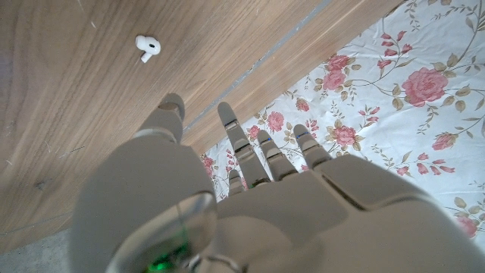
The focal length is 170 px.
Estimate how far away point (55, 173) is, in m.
0.30
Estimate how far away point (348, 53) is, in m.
0.49
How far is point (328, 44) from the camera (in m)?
0.43
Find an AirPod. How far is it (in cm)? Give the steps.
Pixel: (146, 46)
Opposite edges: (140, 49), (159, 43)
Size in the image = sqrt((159 - 140)^2 + (49 - 43)^2) = 20 px
Real size ≈ 2.1 cm
Depth = focal length * real size / size in the image = 170 * 2.1 / 20 = 17.9 cm
